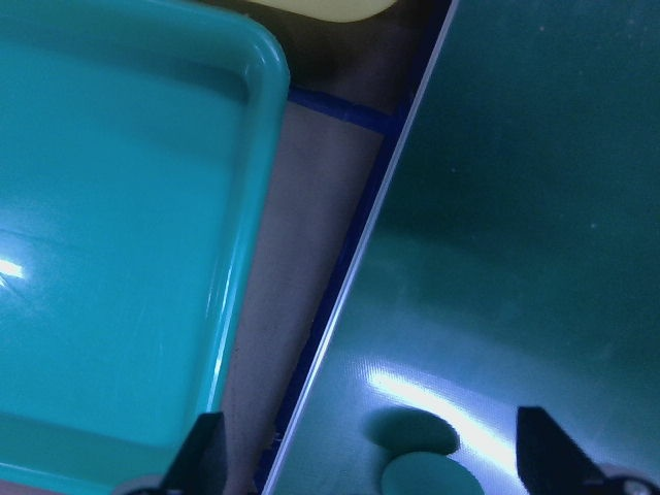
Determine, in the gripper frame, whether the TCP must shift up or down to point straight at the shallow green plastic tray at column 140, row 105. up
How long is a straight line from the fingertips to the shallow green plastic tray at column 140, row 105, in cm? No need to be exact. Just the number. 18
